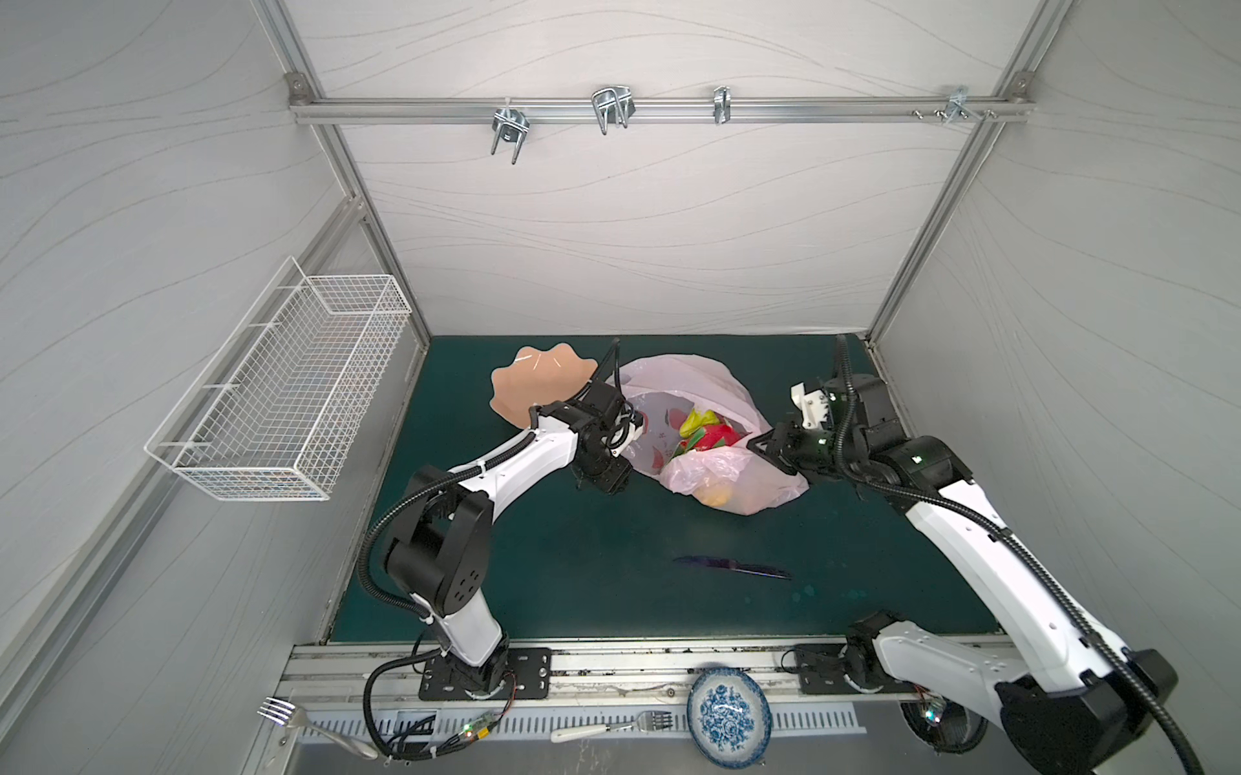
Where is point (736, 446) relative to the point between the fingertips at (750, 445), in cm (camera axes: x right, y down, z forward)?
-1.9, 0.2, 1.0
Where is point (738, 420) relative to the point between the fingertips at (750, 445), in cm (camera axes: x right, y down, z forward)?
-1.4, -3.8, 2.0
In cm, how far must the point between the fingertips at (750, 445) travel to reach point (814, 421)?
11.0
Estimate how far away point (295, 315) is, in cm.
75.2
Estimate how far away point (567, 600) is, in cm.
83.0
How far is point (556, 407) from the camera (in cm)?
67.2
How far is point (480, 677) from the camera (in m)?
0.644
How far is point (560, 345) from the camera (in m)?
1.146
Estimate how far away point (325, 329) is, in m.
0.803
